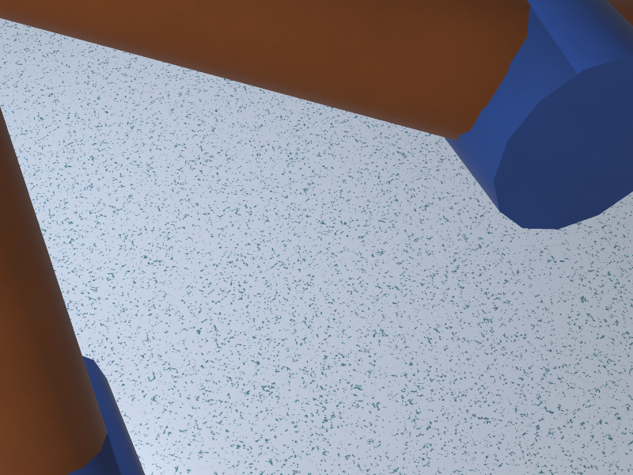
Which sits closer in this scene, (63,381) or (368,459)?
(63,381)

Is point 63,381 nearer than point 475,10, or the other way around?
point 475,10

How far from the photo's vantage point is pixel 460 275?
1111 millimetres

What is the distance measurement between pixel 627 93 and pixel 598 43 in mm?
28

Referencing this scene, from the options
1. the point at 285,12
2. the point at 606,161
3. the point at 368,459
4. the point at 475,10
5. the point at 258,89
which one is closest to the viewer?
the point at 285,12

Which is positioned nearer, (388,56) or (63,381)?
(388,56)

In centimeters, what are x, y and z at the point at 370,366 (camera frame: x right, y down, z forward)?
(4.5, 10.6, 104.5)

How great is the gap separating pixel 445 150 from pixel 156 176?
0.278m

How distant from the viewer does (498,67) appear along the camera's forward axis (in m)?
0.575

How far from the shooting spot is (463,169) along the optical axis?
1.203m

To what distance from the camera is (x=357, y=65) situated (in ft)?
1.793

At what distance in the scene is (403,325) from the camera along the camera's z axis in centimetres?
107.4

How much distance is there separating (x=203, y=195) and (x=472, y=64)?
64.1 cm

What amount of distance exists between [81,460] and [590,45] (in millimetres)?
364

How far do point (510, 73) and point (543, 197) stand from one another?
0.225 feet

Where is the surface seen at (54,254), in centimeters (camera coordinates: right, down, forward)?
(-23.5, 1.5, 113.6)

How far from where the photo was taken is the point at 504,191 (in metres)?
0.596

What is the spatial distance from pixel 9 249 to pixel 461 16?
0.762 ft

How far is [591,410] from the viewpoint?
101.2 cm

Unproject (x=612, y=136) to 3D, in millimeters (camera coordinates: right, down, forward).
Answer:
(140, -48, 601)

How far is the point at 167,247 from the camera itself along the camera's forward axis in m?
1.140

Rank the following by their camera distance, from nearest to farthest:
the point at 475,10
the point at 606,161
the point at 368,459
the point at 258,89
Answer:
the point at 475,10 → the point at 606,161 → the point at 368,459 → the point at 258,89

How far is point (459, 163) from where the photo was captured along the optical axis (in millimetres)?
1208
